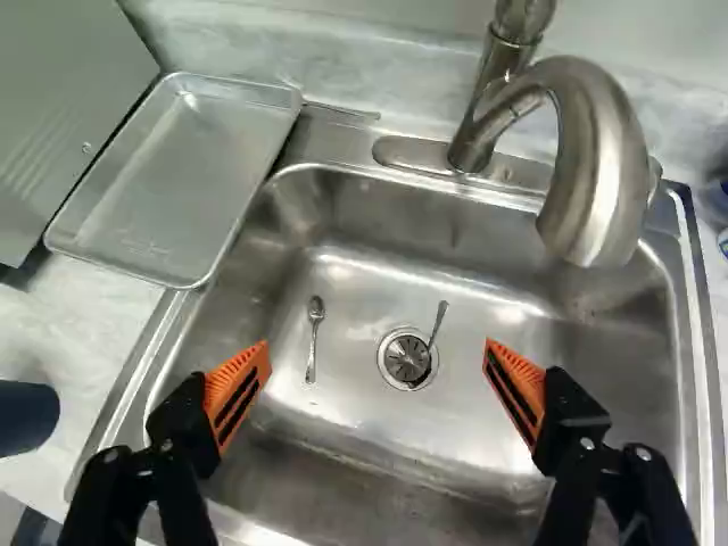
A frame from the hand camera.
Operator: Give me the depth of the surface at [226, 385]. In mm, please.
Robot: ~133 mm
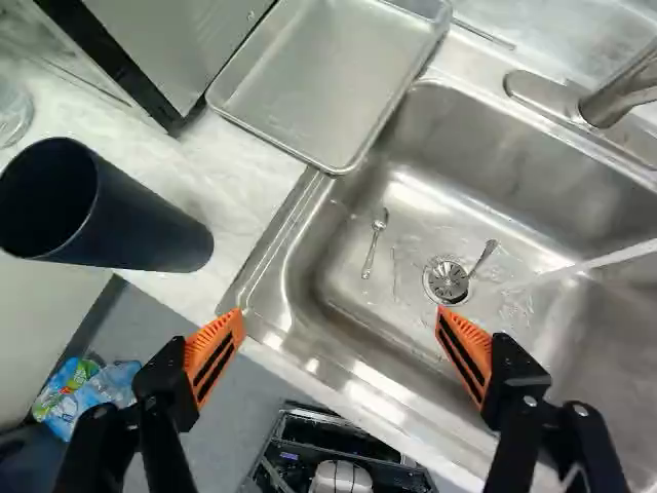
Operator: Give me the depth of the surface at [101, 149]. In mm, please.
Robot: ~337 mm
